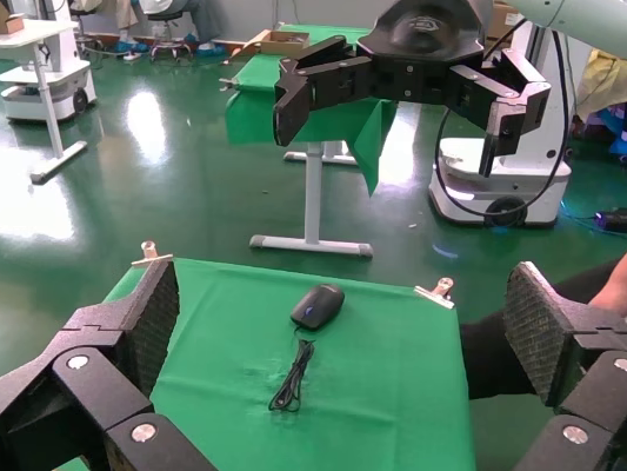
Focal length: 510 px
**What's the camera's distance to the mouse near 317,306 in meters?**
0.81

**camera to the point at 397,239 distance pls
(Unit: meters)**
2.27

**So how far away from us is the point at 255,306 in this picture in meters?**
0.85

**What's the depth to the point at 433,271 in meters?**
2.08

**Give me the depth of the point at 180,377. (Unit: meters)**
0.71

**How far is the point at 187,371 from me, looking through this camera in meters?**
0.72

**Depth reading at the point at 385,258 in meters?**
2.14

**What is the distance between the camera and the point at 104,121 in meters?**
3.38

